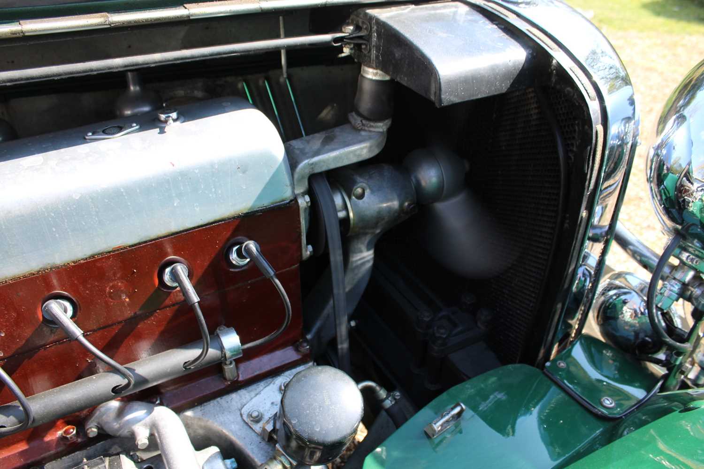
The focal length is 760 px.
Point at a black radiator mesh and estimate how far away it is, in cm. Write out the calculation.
Location: (519, 211)
Edge pixels: (515, 361), (523, 91)
Size in the image = sqrt((523 - 515)^2 + (361 - 91)^2) = 270 px
Physical size: about 37.0 cm
Depth = focal length * physical size / size in the image = 760 * 37.0 / 270 = 104.1 cm
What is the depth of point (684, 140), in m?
0.972
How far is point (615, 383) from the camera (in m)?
1.028
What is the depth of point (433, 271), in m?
1.222
